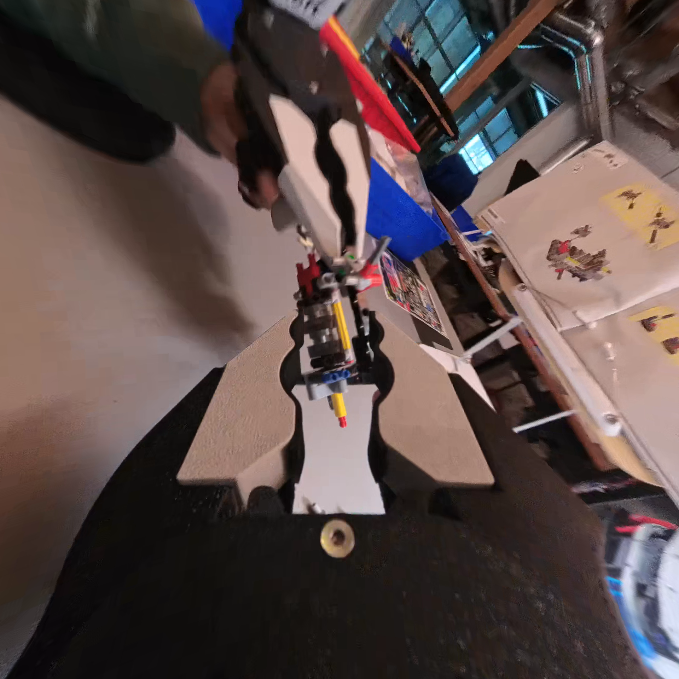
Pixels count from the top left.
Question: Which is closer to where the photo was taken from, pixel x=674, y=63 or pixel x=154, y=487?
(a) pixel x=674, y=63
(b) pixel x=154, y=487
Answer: (b) pixel x=154, y=487

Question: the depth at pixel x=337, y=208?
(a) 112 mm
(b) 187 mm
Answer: (b) 187 mm

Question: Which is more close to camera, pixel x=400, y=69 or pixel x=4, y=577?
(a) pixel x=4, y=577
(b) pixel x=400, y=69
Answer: (a) pixel x=4, y=577

